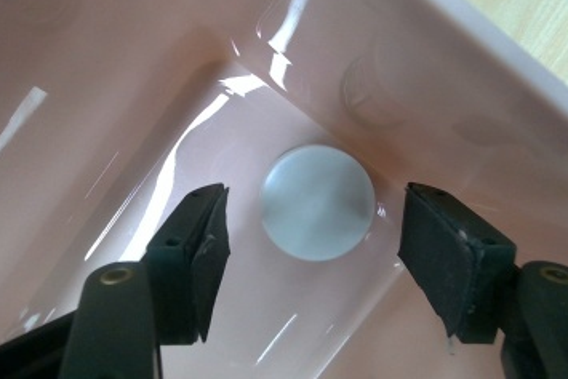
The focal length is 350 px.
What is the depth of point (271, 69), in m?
0.16
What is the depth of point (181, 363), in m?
0.18
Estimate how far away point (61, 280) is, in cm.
17.5
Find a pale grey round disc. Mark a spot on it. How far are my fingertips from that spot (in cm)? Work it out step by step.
Where the fingertips would meet: pixel (311, 210), depth ≈ 11.4 cm
Pale grey round disc: pixel (319, 203), depth ≈ 16.6 cm
Forward = object depth - fingertip depth = 16.6 - 11.4 = 5.2 cm
Right of the fingertips ≈ 0.8 cm
Down from the fingertips ≈ 0.0 cm
Distance = √(forward² + right² + down²) = √(5.2² + 0.8² + 0.0²) = 5.3 cm
